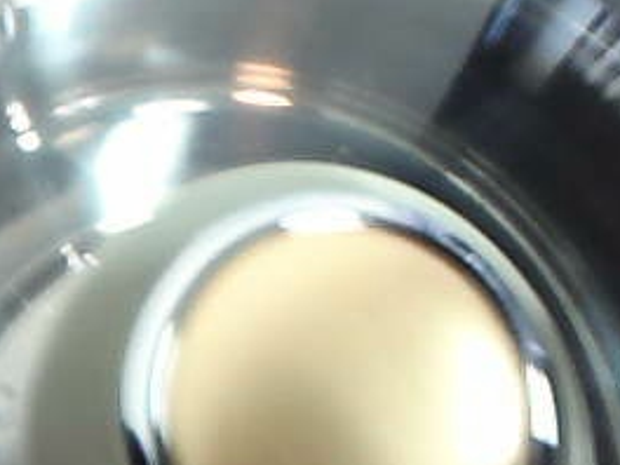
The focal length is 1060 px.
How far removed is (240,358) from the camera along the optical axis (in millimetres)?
116

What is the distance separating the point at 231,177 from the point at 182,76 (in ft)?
0.238

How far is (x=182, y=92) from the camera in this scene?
216 millimetres

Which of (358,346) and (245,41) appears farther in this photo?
(245,41)

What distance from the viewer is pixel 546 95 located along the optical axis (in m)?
0.212

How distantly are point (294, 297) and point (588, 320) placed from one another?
0.393 ft

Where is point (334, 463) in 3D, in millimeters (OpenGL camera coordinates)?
(2, -23, -112)

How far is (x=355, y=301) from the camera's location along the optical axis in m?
0.119

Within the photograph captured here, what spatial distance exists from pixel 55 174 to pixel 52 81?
0.019 m

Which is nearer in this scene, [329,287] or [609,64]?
[329,287]

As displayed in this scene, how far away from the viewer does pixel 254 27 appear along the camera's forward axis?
0.213m

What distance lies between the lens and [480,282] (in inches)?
5.03

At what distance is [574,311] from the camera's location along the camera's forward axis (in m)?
0.225

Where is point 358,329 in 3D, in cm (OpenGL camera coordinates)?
(0.5, -1.0, -11.8)

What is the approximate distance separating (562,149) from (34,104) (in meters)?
0.106

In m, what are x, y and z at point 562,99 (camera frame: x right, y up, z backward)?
(0.050, 0.026, -0.211)

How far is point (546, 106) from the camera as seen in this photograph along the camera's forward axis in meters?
0.213

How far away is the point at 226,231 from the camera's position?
0.127 m

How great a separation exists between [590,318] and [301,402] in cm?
12.4

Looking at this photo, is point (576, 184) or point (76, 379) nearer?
point (76, 379)
